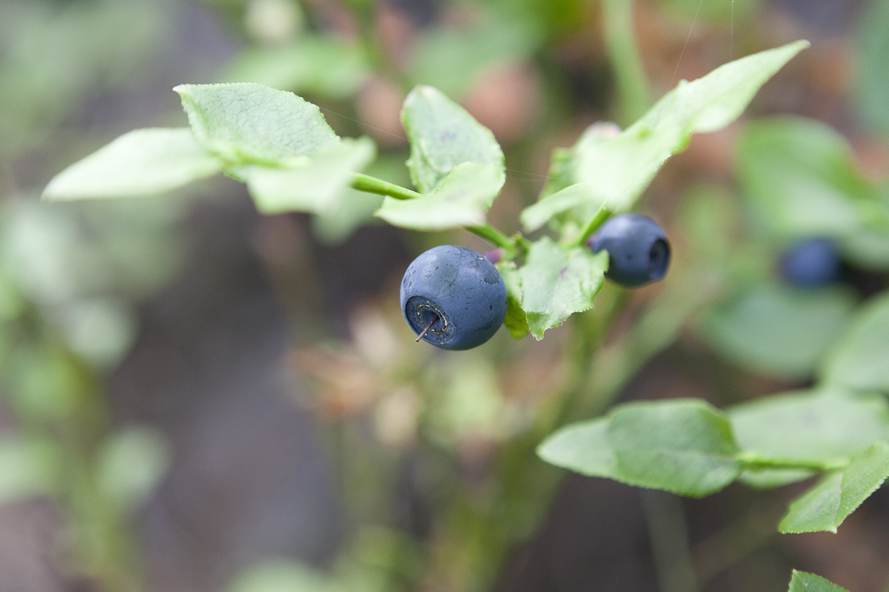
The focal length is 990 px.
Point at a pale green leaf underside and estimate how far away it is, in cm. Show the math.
Location: (671, 126)
Opposite edges: (587, 185), (804, 40)
Apparent size = √((804 − 587)² + (185 − 40)²) = 261 px
True size ≈ 1.8 cm
Depth = focal length × true size ÷ apparent size = 990 × 1.8 ÷ 261 = 6.8 cm
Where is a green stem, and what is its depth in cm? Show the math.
Location: (409, 195)
Opposite edges: (352, 177), (514, 246)
Apparent size = √((514 − 352)² + (246 − 177)²) = 176 px
True size ≈ 1.3 cm
Depth = focal length × true size ÷ apparent size = 990 × 1.3 ÷ 176 = 7.3 cm
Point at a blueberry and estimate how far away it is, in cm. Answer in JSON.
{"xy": [453, 298], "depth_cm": 7.2}
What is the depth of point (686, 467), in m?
0.087
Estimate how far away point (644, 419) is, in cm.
8.8
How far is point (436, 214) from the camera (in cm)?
6.4
